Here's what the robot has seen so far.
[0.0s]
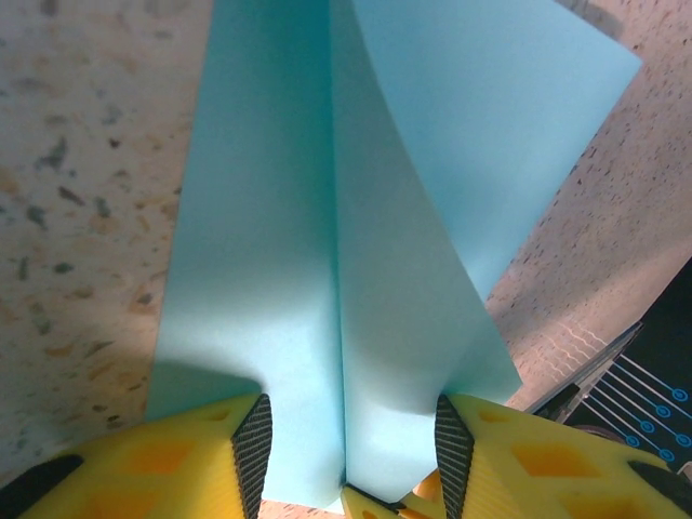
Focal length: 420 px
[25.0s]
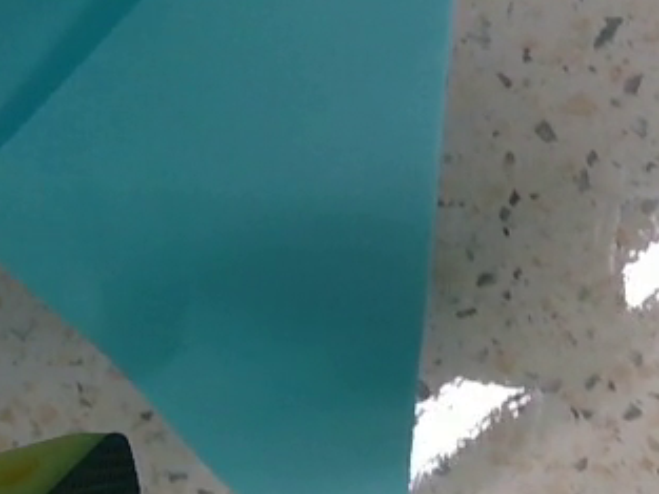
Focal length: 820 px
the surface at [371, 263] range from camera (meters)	0.132
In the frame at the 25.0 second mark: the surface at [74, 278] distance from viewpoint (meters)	0.135
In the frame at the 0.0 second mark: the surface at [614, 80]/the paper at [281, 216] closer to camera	paper at [281, 216]
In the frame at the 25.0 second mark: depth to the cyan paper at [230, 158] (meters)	0.129
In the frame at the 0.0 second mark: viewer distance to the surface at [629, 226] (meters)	0.216
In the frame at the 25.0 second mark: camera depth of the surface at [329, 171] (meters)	0.129
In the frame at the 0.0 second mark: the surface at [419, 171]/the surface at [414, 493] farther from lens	surface at [414, 493]
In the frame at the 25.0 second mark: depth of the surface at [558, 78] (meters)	0.123
